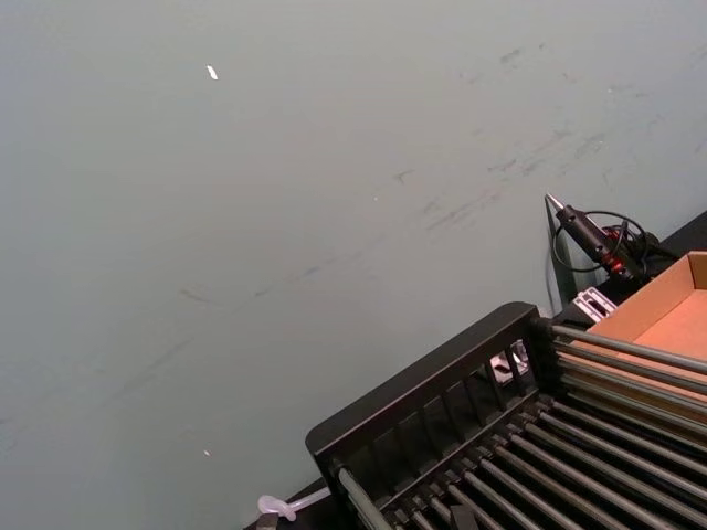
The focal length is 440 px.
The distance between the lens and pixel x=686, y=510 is 23.5 cm.
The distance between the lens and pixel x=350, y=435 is 30.4 cm.
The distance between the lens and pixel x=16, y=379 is 32.1 cm.
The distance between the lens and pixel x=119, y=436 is 35.4 cm.
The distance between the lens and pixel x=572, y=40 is 47.5 cm.
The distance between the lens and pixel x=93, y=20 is 30.6 cm.
